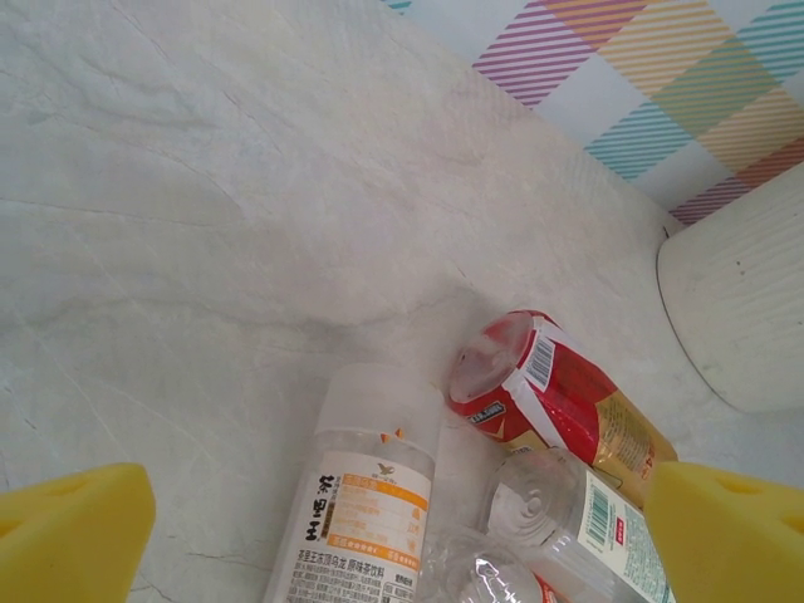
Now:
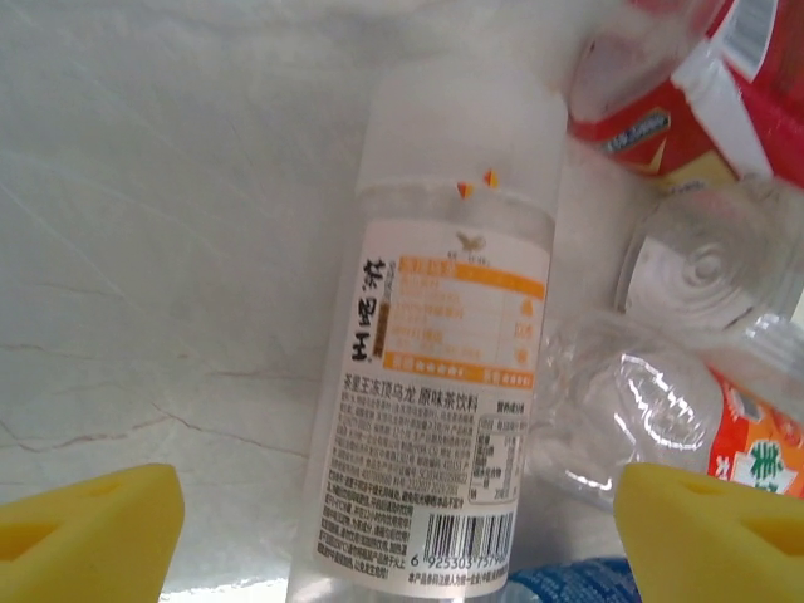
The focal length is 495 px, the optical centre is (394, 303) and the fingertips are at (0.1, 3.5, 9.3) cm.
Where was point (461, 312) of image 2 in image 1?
[378, 511]
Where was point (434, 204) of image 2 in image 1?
[363, 444]
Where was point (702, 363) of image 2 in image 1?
[531, 571]
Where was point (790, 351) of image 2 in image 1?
[578, 562]
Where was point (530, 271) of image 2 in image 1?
[419, 491]
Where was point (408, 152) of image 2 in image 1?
[352, 413]
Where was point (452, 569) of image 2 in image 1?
out of view
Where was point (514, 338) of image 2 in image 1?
[408, 532]
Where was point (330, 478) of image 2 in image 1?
out of view
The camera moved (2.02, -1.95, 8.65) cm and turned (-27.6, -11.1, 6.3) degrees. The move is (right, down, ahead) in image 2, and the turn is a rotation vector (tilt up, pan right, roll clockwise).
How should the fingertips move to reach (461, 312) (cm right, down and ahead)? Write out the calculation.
In image 1: (378, 511)
Lens distortion: small
Without the rotation = (378, 511) rotated by (27.6, 11.1, -6.3) degrees = (483, 257)
Shift in y = 257 − 312 = -55 px
Pixels from centre = 257 − 303 = -46 px
Depth = (focal length × move down − pixels from centre × move ahead) ÷ shift = (495 × (-1.95) − (-46) × 8.65) ÷ (-55) = (-965.25 − (-397.9)) ÷ (-55) = -567.35 ÷ (-55) = 10.3 cm
Right of the camera = (x − centre x) × depth ÷ focal length = (461 − 394) × 10.3 ÷ 495 = 1.4 cm
Down from the camera = (y − centre y) × depth ÷ focal length = (312 − 303) × 10.3 ÷ 495 = 0.2 cm
From the fingertips = (right, down, depth) − fingertips = (1.4, 0.2, 10.3) − (0.1, 3.5, 9.3) = (1.3, -3.3, 1.0) cm
Between the fingers? no
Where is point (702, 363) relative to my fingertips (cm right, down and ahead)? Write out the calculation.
In image 1: (531, 571)
Lens distortion: small
Without the rotation = (531, 571) rotated by (27.6, 11.1, -6.3) degrees = (634, 299)
Shift in x = 634 − 702 = -68 px
Pixels from centre = 634 − 394 = 240 px
Depth = (focal length × move right − pixels from centre × move ahead) ÷ shift = (495 × 2.02 − 240 × 8.65) ÷ (-68) = (999.9 − 2076) ÷ (-68) = -1076.1 ÷ (-68) = 15.8 cm
Right of the camera = (x − centre x) × depth ÷ focal length = (702 − 394) × 15.8 ÷ 495 = 9.8 cm
Down from the camera = (y − centre y) × depth ÷ focal length = (363 − 303) × 15.8 ÷ 495 = 1.9 cm
From the fingertips = (right, down, depth) − fingertips = (9.8, 1.9, 15.8) − (0.1, 3.5, 9.3) = (9.7, -1.6, 6.5) cm
Between the fingers? no
